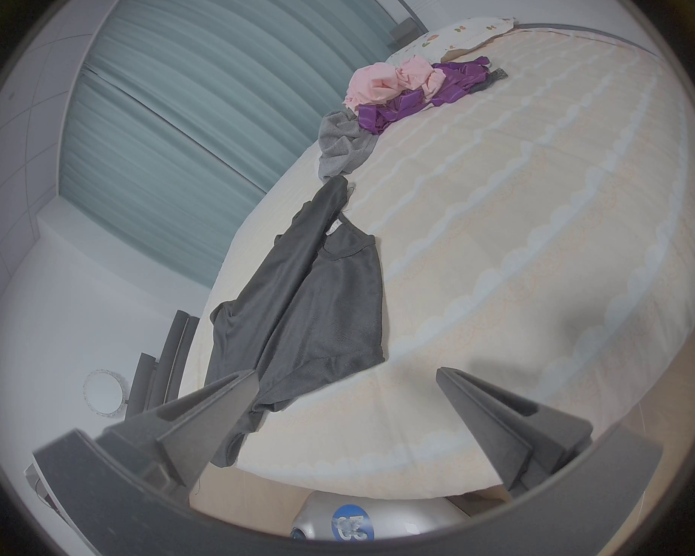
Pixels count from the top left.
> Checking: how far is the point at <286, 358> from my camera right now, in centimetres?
It's roughly 23.0 cm from the lens.
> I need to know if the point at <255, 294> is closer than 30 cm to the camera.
No.
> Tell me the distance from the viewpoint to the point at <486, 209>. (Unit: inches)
Estimated at 5.9 in.
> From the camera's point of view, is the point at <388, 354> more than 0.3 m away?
No.
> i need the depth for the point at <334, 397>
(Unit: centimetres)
Roughly 17.0 cm.
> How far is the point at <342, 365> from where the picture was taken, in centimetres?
It's 16.9 cm away.
